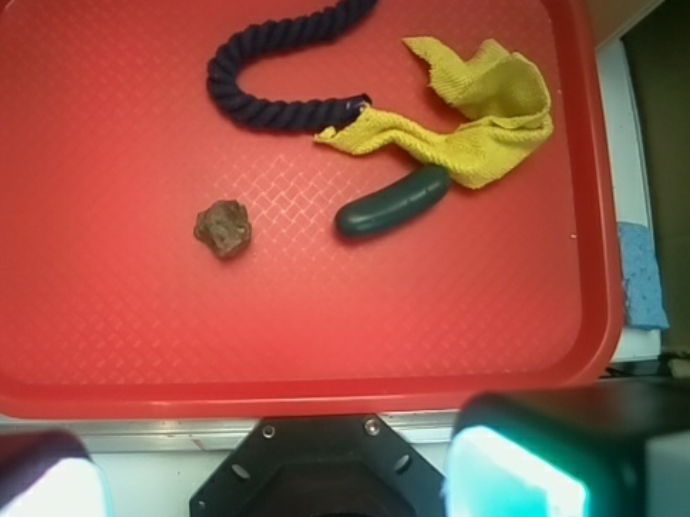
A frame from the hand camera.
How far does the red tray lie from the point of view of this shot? 28.6 centimeters
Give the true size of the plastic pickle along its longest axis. 7.4 centimeters
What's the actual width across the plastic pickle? 2.2 centimeters
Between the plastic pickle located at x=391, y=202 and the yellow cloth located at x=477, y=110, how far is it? 8.4 centimeters
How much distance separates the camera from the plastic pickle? 27.3 centimeters
